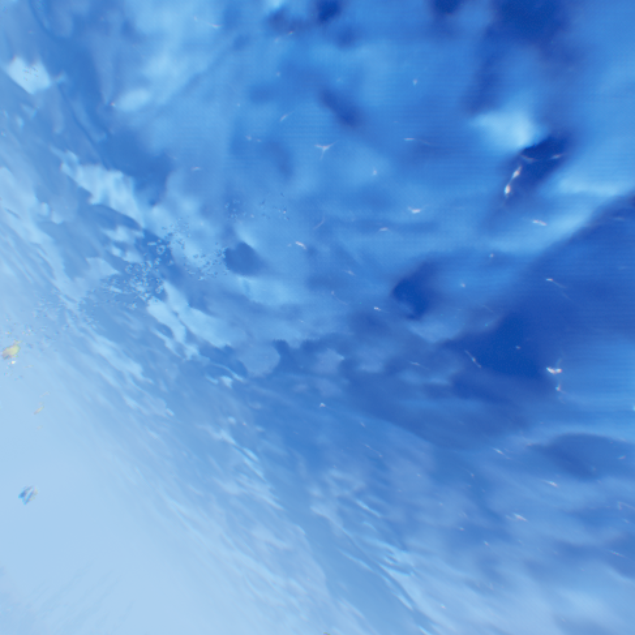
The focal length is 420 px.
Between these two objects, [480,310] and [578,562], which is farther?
[578,562]

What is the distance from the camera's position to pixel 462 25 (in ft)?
18.7

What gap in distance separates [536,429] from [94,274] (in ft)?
61.2

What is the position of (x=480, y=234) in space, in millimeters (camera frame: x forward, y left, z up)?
(7203, -2848, 1478)

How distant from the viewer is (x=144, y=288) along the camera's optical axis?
16.8 meters

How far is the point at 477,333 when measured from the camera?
8.34m

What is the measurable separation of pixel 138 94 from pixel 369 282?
790 centimetres

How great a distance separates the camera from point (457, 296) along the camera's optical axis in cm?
817

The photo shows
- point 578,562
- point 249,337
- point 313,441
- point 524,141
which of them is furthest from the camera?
point 313,441

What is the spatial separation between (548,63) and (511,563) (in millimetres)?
12037

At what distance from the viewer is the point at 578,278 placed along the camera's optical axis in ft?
21.8

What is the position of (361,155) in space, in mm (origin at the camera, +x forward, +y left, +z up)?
(7760, -842, 3094)

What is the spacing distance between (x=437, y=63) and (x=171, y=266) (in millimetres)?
11011

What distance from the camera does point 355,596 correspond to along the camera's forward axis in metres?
20.2

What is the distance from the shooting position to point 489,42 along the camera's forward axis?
5620 mm

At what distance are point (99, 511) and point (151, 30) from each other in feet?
280

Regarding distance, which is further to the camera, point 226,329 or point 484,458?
point 226,329

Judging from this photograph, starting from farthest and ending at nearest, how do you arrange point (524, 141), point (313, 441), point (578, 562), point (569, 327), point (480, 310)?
point (313, 441) → point (578, 562) → point (480, 310) → point (569, 327) → point (524, 141)

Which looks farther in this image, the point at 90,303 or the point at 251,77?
the point at 90,303

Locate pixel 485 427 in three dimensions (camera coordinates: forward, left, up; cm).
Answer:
(957, -380, -244)

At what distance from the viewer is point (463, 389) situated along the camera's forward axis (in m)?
9.36

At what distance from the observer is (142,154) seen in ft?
39.4

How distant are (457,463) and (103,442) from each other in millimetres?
37763
